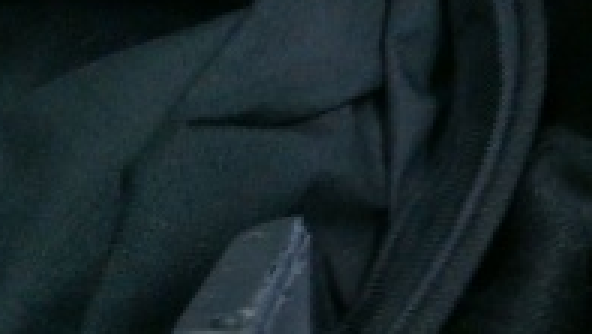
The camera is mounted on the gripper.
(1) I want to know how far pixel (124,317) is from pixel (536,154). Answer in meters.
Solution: 0.067 meters
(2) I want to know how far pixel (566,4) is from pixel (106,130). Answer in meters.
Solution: 0.084 meters
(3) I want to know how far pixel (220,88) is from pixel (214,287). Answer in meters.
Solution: 0.054 meters
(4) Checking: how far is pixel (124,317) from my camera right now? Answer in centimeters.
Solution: 9.7 centimeters
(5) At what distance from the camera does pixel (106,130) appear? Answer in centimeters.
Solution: 12.5 centimeters
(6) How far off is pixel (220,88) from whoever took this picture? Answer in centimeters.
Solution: 12.2 centimeters
